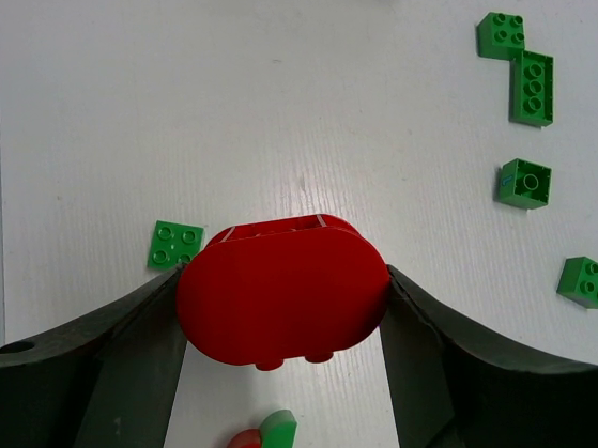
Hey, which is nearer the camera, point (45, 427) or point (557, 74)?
Point (45, 427)
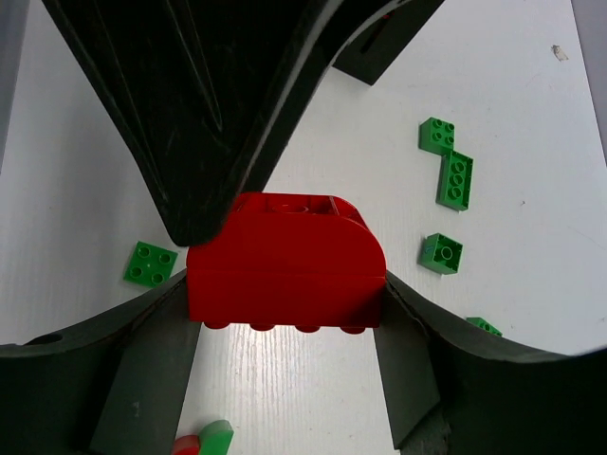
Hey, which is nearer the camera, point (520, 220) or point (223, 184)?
Point (223, 184)
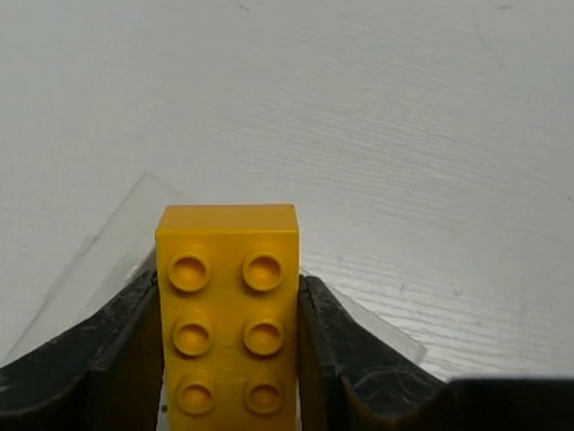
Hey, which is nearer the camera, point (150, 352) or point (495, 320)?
Point (150, 352)
